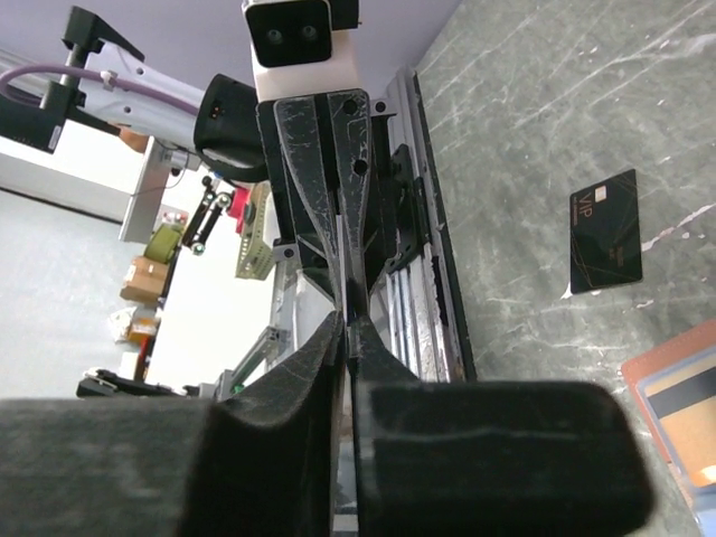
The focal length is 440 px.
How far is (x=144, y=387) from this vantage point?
1.162 meters

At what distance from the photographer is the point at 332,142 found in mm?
233

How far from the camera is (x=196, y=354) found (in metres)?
2.425

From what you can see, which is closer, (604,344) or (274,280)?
(604,344)

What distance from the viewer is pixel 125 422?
0.033 metres

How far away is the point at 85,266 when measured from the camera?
2.842m

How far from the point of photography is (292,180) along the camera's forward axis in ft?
0.786

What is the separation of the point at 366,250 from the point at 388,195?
5.5 cm

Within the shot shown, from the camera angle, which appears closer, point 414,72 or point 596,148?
point 596,148

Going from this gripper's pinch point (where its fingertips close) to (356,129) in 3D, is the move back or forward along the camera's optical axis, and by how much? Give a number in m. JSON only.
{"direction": "forward", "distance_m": 0.077}

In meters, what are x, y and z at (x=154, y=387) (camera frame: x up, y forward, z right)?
(-0.329, 1.176, -0.569)

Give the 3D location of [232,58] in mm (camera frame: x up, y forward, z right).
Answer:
(346, 732, -225)

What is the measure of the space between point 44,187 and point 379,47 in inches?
115.06

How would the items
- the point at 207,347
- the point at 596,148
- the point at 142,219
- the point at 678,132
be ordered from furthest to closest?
the point at 207,347 > the point at 142,219 > the point at 596,148 > the point at 678,132

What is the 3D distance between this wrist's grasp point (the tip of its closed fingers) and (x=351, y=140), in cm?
11.1

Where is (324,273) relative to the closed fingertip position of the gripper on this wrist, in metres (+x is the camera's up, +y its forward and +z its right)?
(0.012, 0.095, -0.020)

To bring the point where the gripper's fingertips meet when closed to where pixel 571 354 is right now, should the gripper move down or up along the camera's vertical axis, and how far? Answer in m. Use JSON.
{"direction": "down", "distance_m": 0.047}

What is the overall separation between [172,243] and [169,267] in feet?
0.596

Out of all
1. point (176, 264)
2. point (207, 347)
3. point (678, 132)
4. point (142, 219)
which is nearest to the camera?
point (678, 132)

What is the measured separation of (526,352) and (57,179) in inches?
126.67

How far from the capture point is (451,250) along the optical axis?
47.8 centimetres

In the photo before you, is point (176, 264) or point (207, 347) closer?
point (207, 347)

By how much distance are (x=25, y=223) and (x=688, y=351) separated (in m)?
3.422

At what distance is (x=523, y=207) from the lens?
400 millimetres

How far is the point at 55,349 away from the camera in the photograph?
100.40 inches

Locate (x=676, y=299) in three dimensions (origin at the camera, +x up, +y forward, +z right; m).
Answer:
(-0.020, 0.261, 0.186)

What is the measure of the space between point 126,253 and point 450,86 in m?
3.051
